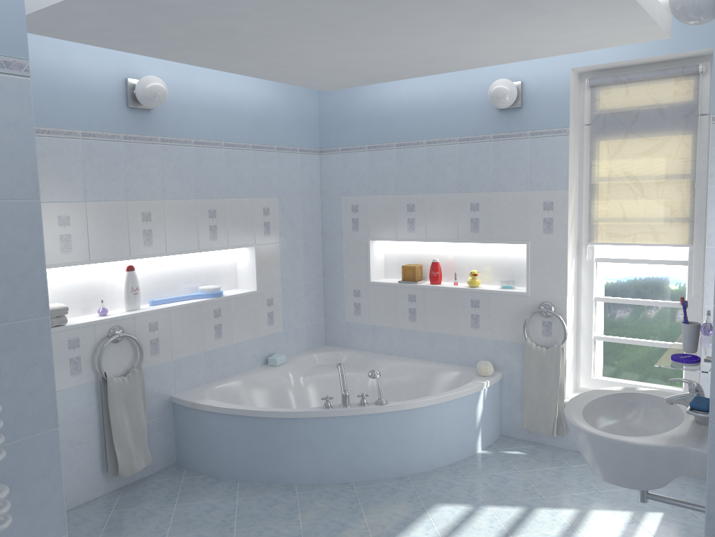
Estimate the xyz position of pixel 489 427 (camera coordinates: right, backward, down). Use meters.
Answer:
(0.88, -4.10, 1.05)

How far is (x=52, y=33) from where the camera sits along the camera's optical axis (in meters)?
2.71

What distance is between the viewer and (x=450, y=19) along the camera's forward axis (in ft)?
8.69

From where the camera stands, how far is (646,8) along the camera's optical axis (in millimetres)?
2600

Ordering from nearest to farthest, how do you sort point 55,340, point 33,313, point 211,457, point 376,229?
point 33,313 < point 55,340 < point 211,457 < point 376,229

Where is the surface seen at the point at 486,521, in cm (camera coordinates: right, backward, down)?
(66, -315, 129)

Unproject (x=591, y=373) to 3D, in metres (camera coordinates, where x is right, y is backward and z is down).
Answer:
(1.53, -4.06, 0.68)

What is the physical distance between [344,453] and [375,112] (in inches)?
96.9

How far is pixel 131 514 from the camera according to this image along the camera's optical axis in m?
3.32

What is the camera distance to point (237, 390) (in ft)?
13.8

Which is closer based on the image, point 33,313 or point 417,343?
point 33,313

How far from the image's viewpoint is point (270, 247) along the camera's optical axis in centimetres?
455

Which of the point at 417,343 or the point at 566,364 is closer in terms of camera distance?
the point at 566,364

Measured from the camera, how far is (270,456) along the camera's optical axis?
361cm

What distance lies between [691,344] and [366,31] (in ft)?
6.10

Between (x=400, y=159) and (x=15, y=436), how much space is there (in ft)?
10.9

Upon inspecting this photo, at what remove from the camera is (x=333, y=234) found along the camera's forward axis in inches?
195

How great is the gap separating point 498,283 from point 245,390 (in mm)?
1918

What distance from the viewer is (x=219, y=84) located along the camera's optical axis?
409 centimetres

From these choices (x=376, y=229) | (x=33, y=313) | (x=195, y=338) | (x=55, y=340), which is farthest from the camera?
(x=376, y=229)

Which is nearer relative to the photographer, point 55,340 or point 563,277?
point 55,340

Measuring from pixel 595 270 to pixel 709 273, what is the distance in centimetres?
69

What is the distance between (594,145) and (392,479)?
2393 mm
